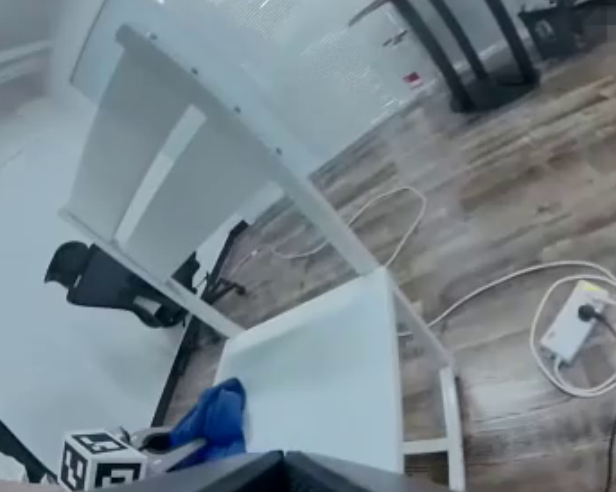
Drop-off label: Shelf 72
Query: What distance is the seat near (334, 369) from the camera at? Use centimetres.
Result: 31.5 centimetres or so.
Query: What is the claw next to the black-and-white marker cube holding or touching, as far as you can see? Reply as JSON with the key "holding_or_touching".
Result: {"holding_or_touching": "blue cloth"}
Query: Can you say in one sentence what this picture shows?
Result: A white chair with a blue cloth at the edge of its seat stands on a wood-look floor, with a claw beside a marker cube reaching the cloth.
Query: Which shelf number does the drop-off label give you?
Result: The label gives shelf 72.
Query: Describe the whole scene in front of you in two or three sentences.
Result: The view is tilted, with a white chair filling much of it and a blue cloth at the edge of the seat near a claw and a black-and-white marker cube. White cables and a white power strip lie on the wood-look floor to the right. A black office chair and dark furniture legs are visible in the background.
